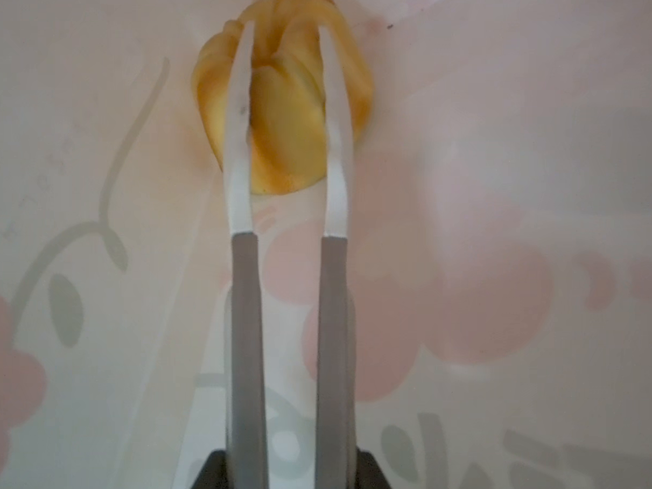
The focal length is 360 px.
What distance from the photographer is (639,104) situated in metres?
0.152

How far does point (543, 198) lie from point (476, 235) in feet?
0.093

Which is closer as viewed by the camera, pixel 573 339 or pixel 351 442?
pixel 351 442

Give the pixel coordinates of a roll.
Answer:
(282, 137)

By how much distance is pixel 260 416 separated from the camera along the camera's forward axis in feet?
0.268

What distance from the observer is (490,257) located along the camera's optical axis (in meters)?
0.163

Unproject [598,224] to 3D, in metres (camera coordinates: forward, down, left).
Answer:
(0.151, -0.007, -0.105)

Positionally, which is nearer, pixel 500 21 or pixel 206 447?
pixel 500 21

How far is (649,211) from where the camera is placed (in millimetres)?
145

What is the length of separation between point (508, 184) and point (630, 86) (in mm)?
52

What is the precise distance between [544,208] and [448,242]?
38 mm

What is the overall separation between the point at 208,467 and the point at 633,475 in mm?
152

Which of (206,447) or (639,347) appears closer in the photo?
(639,347)

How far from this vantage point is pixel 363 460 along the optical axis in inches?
3.32

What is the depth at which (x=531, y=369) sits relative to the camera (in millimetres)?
152

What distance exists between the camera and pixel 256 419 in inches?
3.17

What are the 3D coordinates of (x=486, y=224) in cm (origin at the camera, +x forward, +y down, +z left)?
(16.6, -0.8, -6.9)

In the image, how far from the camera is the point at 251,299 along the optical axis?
95mm
